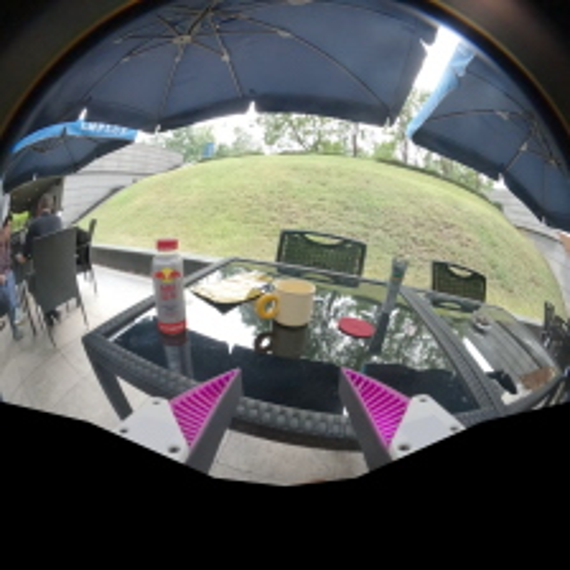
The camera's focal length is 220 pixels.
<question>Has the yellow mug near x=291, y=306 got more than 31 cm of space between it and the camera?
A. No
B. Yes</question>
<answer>B.</answer>
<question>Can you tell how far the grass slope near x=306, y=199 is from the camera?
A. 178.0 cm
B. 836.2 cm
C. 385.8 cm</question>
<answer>C.</answer>
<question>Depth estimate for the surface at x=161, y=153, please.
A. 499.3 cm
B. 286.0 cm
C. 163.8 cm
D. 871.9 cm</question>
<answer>A.</answer>
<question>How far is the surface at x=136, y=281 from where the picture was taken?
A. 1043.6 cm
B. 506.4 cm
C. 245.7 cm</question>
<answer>C.</answer>
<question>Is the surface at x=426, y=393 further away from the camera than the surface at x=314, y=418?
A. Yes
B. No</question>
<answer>A.</answer>
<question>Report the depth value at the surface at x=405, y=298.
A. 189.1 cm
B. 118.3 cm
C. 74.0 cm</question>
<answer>C.</answer>
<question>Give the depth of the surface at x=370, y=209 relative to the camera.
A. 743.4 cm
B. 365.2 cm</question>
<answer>B.</answer>
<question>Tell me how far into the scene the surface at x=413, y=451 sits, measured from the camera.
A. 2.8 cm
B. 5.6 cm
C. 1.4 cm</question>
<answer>B.</answer>
